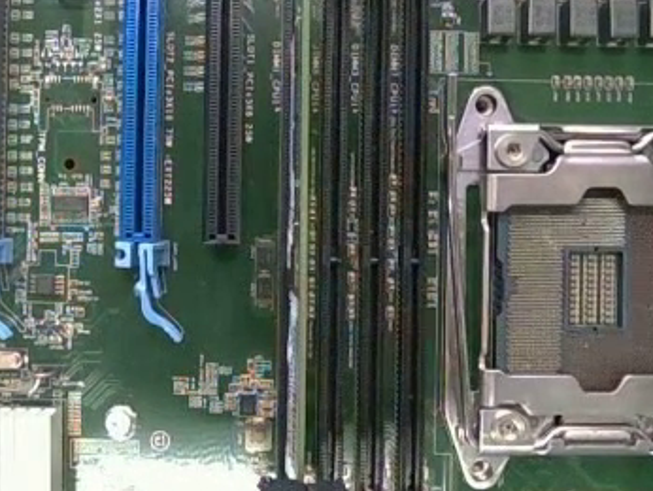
- Distance of the surface at (351, 169) from the lens? No need to be exact.
- It's about 19 cm away.
- does the surface at (318, 191) exceed 46 cm in distance from the camera
- nope
- From where this photo was taken, how far away is the surface at (518, 371)? No need to be exact.
- It's roughly 20 cm from the lens.
- What is the distance between the surface at (351, 169) and the surface at (193, 467), measured point to point? No need to be exact.
- roughly 9 cm
- distance from camera to the surface at (301, 342)? No need to be exact.
- About 19 cm from the camera.
